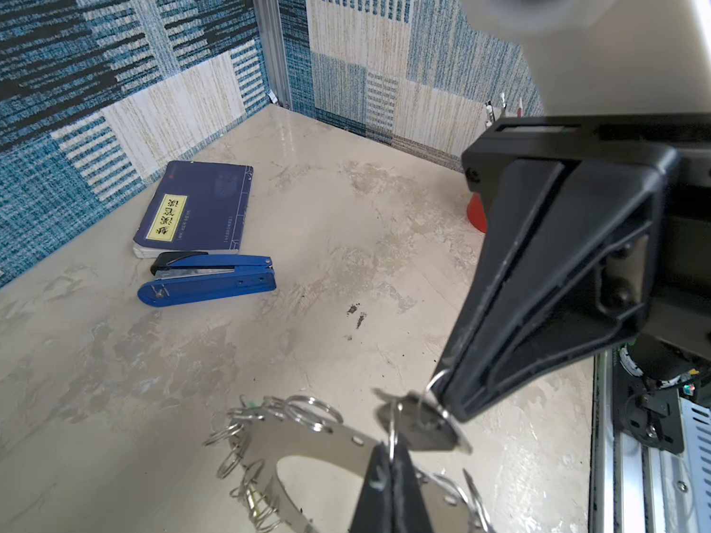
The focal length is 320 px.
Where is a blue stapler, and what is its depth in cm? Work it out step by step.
Pixel: (195, 276)
Endpoints: (201, 251), (208, 299)
Span in pixels = √((208 − 201)² + (299 − 251)²) = 49 px
Real span ≈ 6.1 cm
Depth = focal length × real span / span in pixels = 320 × 6.1 / 49 = 39.8 cm
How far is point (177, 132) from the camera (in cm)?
57.1
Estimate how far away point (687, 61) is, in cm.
7.7
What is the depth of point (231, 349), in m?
0.38
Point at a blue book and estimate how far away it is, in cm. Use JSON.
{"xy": [198, 204], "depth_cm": 49.2}
